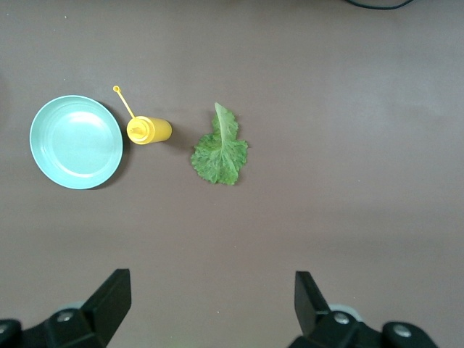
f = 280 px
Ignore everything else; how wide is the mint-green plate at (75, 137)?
about 19.9 centimetres

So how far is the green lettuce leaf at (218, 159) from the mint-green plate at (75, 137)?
about 31.7 centimetres

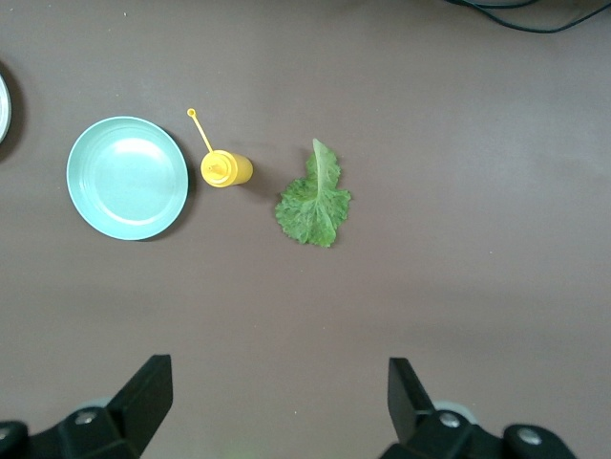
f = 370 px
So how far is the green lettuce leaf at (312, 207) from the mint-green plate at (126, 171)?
about 31.5 centimetres

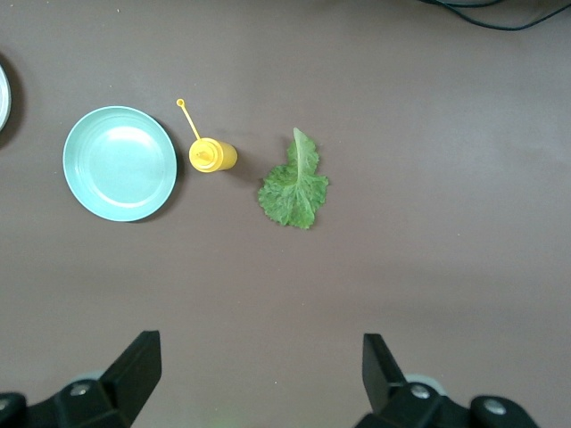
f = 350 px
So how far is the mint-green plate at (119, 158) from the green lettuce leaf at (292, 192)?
about 31.2 centimetres

